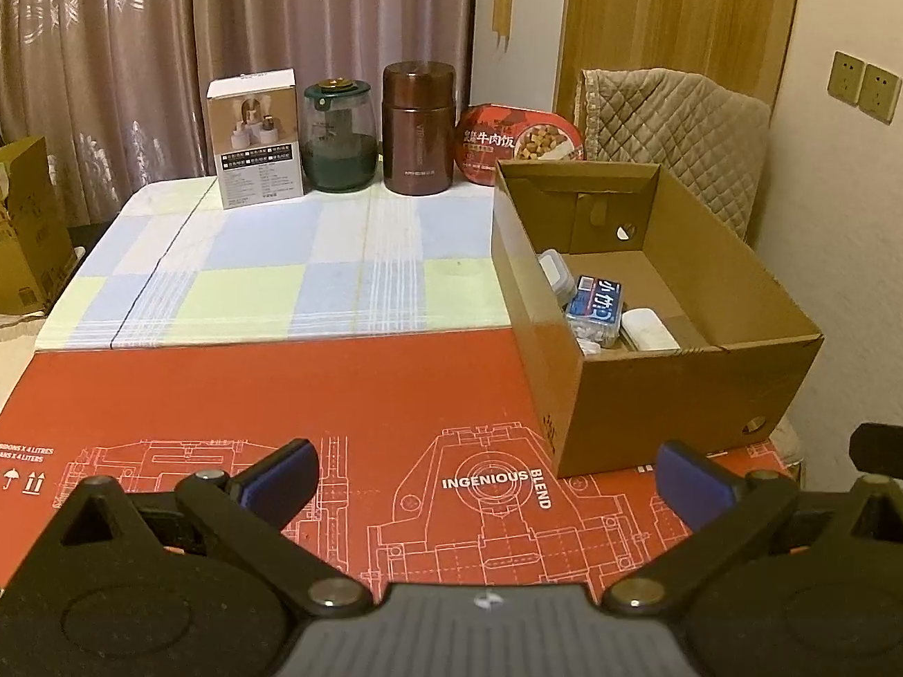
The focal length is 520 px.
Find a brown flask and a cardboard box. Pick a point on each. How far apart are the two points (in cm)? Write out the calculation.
Brown flask: pixel (418, 90), depth ≈ 68.3 cm
Cardboard box: pixel (252, 109), depth ≈ 63.8 cm
Gap in the image plane ≈ 23.6 cm
Depth gap = 68.3 - 63.8 = 4.5 cm
Distance = sqrt(gap in the image plane^2 + depth gap^2) = sqrt(23.6^2 + 4.5^2) = 24.0 cm
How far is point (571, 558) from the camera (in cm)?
34.3
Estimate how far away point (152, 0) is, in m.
1.132
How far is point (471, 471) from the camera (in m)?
0.402
